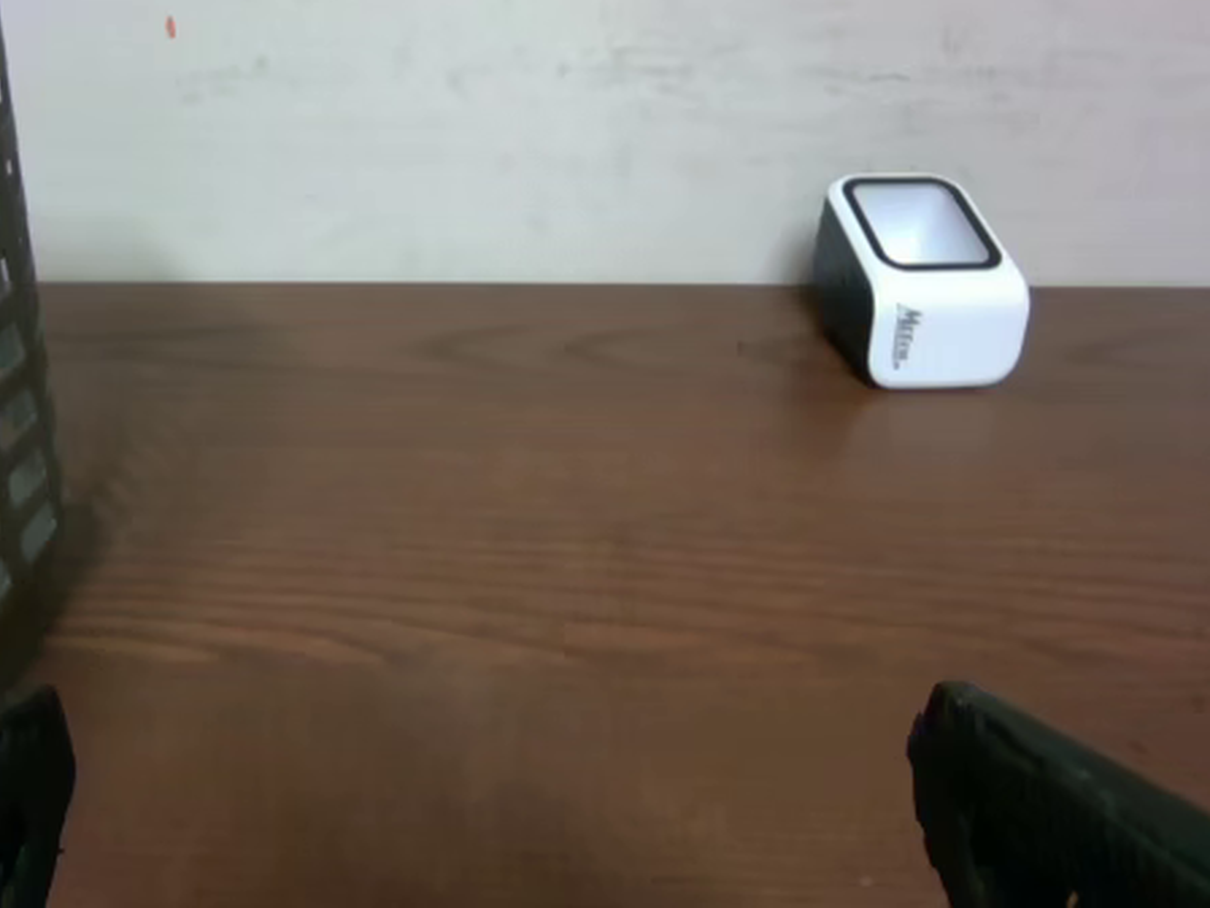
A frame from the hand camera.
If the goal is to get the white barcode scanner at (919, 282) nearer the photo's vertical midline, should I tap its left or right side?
right
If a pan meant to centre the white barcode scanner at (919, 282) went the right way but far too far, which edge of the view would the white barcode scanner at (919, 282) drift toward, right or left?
left
